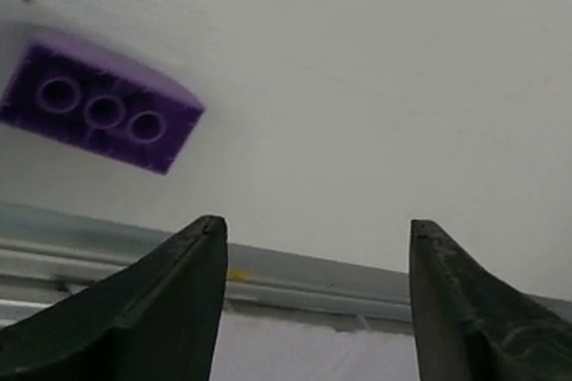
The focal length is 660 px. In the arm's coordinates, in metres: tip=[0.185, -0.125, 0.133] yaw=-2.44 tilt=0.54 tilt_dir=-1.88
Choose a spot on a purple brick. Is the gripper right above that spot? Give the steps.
Purple brick: pixel (75, 94)
Spot straight below the gripper: (175, 32)
Error right in the picture ≈ -0.040 m
Error up in the picture ≈ -0.007 m
Picture right, in the arm's axes = (cos(yaw), sin(yaw)) = (cos(-2.44), sin(-2.44)) = (-0.764, -0.645)
Picture up, in the arm's axes = (-sin(yaw), cos(yaw)) = (0.645, -0.764)
Move = error right × picture right + error up × picture up = -0.040 × (-0.764, -0.645) + (-0.007) × (0.645, -0.764) = (0.026, 0.031) m
Target = tip + move = (0.185, -0.125) + (0.026, 0.031) = (0.211, -0.094) m
Length of the move = √(0.026² + 0.031²) = 0.040 m
Lined up (within 0.02 m)? 0.040 ≥ 0.02, so no
